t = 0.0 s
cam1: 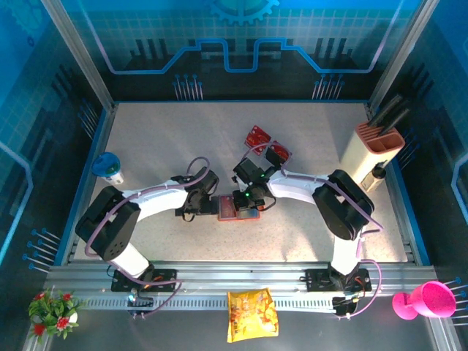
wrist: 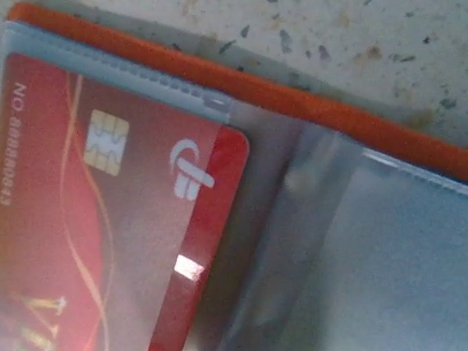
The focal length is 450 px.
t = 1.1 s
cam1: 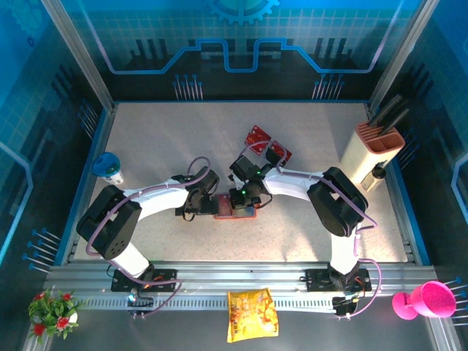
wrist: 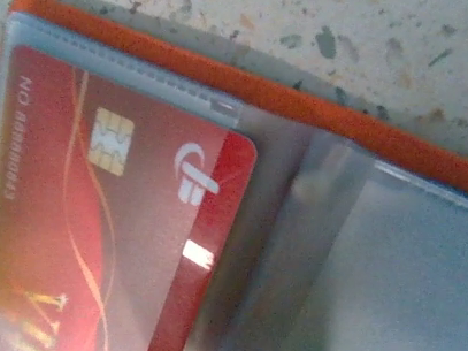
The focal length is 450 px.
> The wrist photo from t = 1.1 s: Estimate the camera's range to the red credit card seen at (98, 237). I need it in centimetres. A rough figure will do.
9 centimeters.
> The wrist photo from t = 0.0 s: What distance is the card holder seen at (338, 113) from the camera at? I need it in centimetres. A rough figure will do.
8 centimeters.
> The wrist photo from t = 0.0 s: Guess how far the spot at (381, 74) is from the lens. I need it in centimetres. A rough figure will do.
8 centimeters.
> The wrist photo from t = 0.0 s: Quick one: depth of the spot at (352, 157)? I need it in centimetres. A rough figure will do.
8 centimeters.
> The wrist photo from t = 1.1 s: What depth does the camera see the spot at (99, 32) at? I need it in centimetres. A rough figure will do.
9 centimeters.
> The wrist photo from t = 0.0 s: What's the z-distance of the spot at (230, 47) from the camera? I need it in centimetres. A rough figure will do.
9 centimeters.
